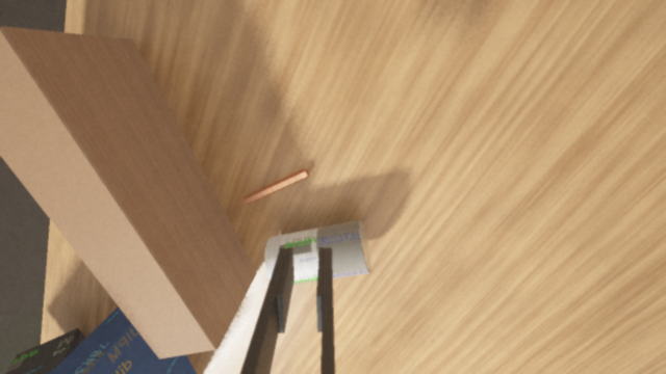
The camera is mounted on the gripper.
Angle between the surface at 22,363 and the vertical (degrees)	0 deg
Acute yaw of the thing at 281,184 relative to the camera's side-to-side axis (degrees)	27 deg
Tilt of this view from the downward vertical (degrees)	24 deg
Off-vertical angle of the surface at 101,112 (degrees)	0 deg
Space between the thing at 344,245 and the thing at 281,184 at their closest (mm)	26 millimetres
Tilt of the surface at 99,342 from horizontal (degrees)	90 deg
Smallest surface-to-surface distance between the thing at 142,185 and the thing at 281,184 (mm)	19 millimetres
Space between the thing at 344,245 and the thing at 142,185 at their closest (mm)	26 millimetres
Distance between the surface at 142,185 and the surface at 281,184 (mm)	73 millimetres
